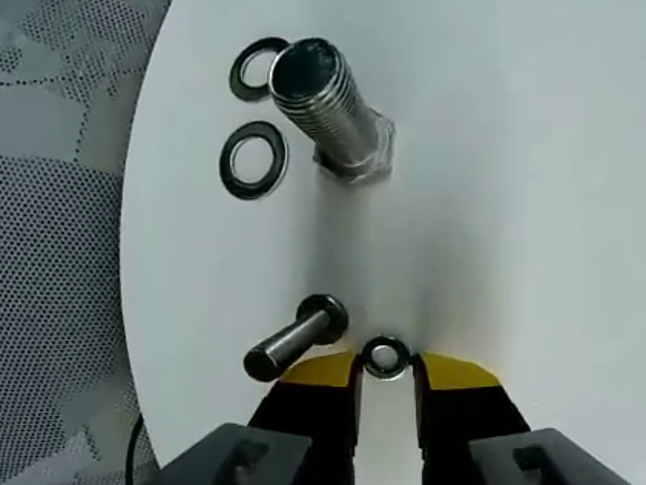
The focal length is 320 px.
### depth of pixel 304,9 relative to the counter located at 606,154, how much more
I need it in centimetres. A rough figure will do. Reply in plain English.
In this image, pixel 304,9 is behind the counter located at 606,154 by roughly 4 centimeters.

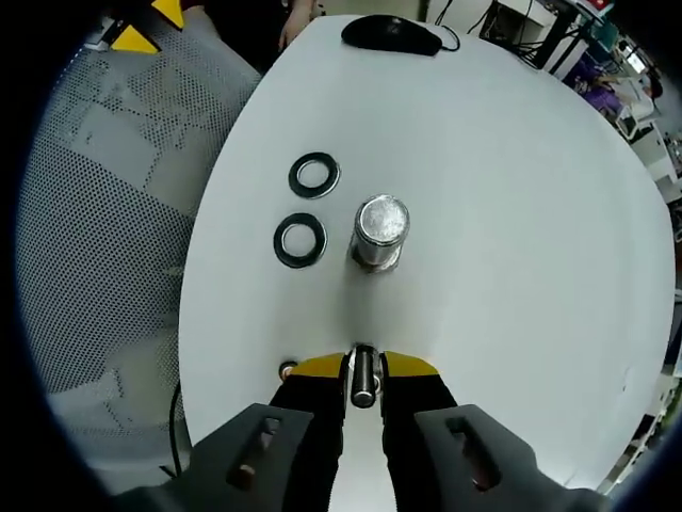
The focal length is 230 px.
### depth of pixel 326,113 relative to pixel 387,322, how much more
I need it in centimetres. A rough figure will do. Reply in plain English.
In this image, pixel 326,113 is behind pixel 387,322 by roughly 2 centimeters.

